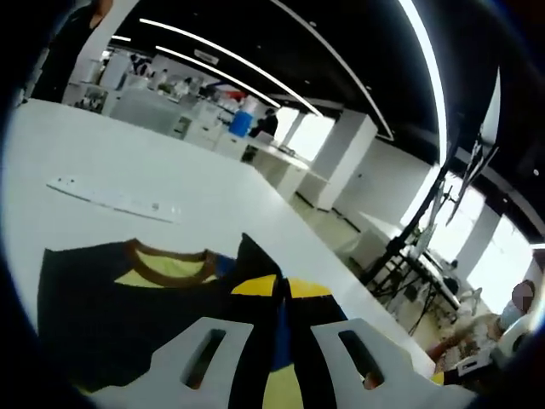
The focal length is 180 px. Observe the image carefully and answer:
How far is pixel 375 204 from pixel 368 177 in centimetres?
76.5

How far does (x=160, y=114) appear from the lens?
708 millimetres

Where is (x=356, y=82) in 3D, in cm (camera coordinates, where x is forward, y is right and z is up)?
(260.4, 141.7, 219.6)

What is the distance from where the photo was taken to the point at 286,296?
0.302ft

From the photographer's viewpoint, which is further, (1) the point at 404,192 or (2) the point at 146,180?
(1) the point at 404,192

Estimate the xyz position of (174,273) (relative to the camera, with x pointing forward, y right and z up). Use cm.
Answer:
(19.2, -13.6, -9.4)

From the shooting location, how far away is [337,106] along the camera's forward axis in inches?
169.94

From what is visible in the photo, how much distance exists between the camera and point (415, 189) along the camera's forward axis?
3572mm

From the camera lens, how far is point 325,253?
1.622ft

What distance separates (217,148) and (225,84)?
474.9cm

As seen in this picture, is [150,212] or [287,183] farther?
[287,183]

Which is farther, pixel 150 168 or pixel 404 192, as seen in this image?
pixel 404 192

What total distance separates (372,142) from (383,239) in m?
3.960

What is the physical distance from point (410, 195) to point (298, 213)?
2935 millimetres

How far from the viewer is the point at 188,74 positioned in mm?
4388

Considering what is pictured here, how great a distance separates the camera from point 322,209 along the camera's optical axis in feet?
14.758

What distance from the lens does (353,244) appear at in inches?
84.85
